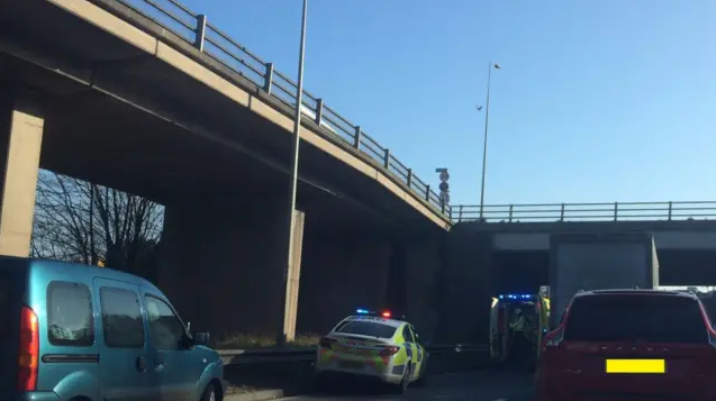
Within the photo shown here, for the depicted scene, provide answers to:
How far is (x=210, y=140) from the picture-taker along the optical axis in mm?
24310

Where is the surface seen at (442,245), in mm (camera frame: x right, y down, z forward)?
(4251, 2268, 44284)

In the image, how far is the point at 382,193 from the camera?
113 feet

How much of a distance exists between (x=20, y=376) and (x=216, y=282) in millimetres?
26757

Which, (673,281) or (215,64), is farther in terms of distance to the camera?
(673,281)

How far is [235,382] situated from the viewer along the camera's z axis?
16.4 m

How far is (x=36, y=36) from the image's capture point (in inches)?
696

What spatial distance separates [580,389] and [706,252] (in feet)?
113

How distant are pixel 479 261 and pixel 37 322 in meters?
37.0

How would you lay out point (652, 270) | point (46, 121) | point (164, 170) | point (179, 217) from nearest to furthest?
point (652, 270) → point (46, 121) → point (164, 170) → point (179, 217)

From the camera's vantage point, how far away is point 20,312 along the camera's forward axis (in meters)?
7.09

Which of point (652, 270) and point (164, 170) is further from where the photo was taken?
point (164, 170)

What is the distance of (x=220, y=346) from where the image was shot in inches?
899

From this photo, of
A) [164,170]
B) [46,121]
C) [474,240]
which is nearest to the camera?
[46,121]

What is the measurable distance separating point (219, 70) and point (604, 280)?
10222 mm

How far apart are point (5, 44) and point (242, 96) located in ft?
21.5

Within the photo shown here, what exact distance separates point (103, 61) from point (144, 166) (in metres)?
10.5

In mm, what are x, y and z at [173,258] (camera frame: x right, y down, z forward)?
(-7348, 2330, 34995)

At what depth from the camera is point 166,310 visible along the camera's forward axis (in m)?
9.69

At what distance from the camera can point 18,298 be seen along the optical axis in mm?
7143

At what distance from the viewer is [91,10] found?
55.0ft

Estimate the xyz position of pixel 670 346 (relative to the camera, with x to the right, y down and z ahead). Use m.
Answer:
(2.86, 1.34, 8.04)

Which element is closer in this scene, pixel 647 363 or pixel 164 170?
pixel 647 363
